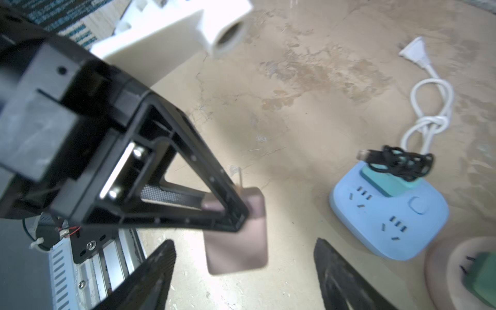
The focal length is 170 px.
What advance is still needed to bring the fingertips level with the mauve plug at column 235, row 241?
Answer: 0.5 in
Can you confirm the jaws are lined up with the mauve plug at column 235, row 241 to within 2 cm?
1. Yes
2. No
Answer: 1
